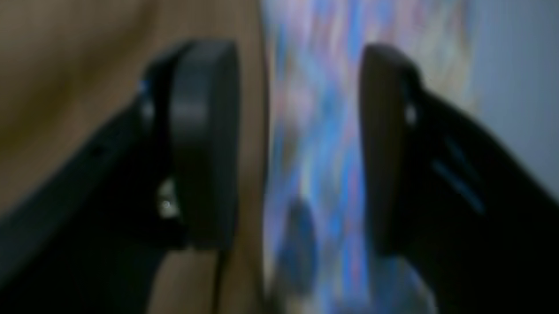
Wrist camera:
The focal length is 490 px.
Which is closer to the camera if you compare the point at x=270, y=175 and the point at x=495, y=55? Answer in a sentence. When the point at x=270, y=175 and the point at x=495, y=55 are compared by distance to the camera, the closer is the point at x=270, y=175.
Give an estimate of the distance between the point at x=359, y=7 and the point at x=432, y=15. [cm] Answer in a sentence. The vector from the point at x=359, y=7 to the point at x=432, y=15 has a length of 5 centimetres.
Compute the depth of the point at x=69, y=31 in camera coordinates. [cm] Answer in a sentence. The distance from the camera to the point at x=69, y=31 comes out to 24 centimetres.
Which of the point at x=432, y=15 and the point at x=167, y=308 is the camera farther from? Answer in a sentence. In this photo, of the point at x=432, y=15 and the point at x=167, y=308, the more distant one is the point at x=432, y=15.
